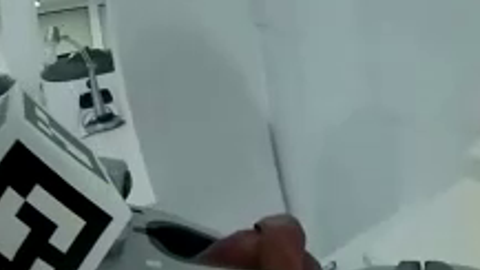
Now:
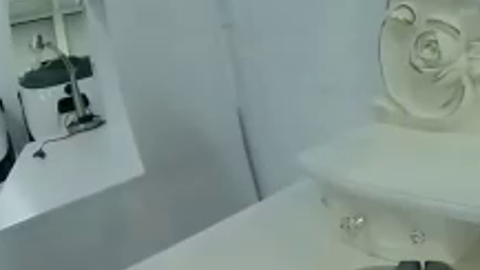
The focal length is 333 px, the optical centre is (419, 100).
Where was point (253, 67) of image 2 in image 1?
[292, 78]
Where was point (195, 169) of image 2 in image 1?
[218, 195]
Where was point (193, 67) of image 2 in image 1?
[219, 74]
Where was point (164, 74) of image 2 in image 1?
[183, 81]
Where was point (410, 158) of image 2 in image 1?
out of view
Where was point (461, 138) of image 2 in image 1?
out of view
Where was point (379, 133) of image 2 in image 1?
out of view
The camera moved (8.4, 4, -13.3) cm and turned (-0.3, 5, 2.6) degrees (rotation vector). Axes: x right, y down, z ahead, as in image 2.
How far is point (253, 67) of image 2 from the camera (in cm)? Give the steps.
In image 1: (292, 78)
Lens distortion: too large to triangulate
Depth ≈ 66.7 cm
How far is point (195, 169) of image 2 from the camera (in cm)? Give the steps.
In image 1: (218, 195)
Lens distortion: too large to triangulate
Depth ≈ 66.8 cm
